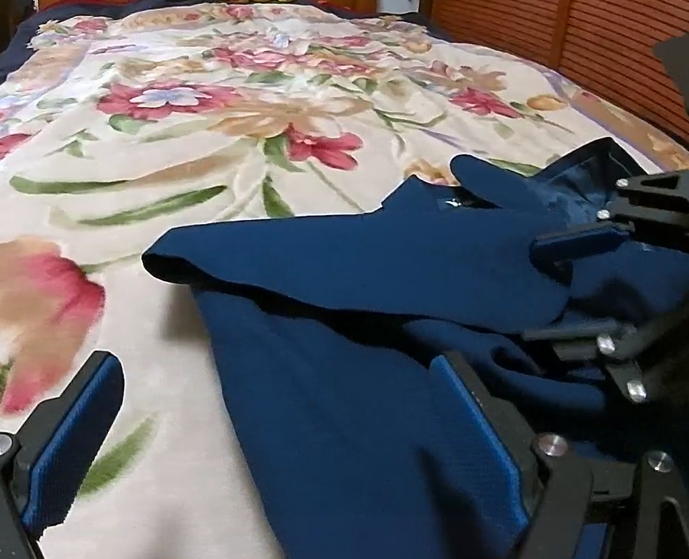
<question>Ranking pixel (350, 308) and pixel (281, 3) by distance from the camera, which comes out farther?
A: pixel (281, 3)
B: pixel (350, 308)</question>
<answer>A</answer>
<question>For this image, determine the depth of pixel (527, 138).
A: 14.6 centimetres
B: 103.8 centimetres
C: 54.0 centimetres
D: 28.1 centimetres</question>
<answer>C</answer>
<question>If you measured from the camera, would pixel (90, 554) or pixel (224, 243) be closer?
A: pixel (224, 243)
B: pixel (90, 554)</question>
<answer>B</answer>
